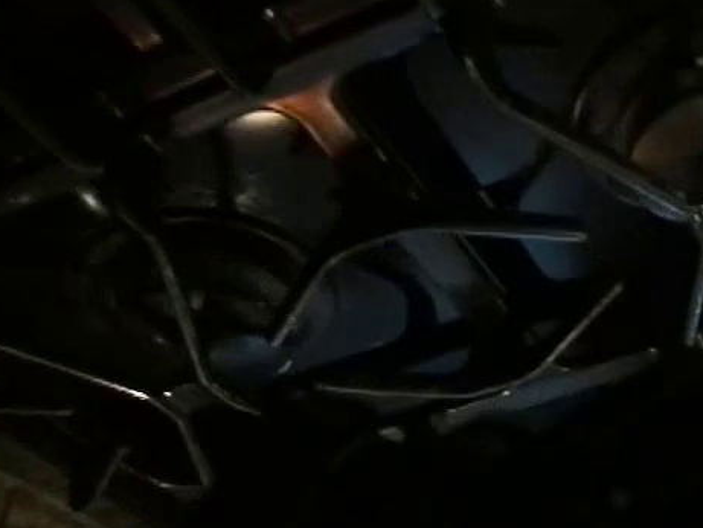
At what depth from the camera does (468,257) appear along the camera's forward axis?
465mm

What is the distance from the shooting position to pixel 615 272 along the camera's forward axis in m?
0.47

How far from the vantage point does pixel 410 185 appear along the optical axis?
436 mm

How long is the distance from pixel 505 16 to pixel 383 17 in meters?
0.04

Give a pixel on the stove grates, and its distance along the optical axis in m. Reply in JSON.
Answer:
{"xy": [468, 232], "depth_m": 0.443}

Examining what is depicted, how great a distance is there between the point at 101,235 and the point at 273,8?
13.7 centimetres

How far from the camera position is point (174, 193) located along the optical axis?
17.48 inches

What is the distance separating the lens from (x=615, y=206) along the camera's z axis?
0.44 m

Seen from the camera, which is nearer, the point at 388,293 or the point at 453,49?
the point at 453,49

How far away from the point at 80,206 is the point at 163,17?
10.3 centimetres

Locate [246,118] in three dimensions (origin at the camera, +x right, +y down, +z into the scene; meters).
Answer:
(-0.037, -0.053, 0.412)

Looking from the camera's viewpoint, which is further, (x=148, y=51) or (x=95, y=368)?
(x=95, y=368)

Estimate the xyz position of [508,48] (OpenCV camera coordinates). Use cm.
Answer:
(5.5, -7.5, 38.3)

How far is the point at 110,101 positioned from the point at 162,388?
152 mm

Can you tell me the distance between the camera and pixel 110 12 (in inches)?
14.96

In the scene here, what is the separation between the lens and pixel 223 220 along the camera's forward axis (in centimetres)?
45.0

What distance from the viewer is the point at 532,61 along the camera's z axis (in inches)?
15.25

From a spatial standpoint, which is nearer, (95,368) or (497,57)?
(497,57)
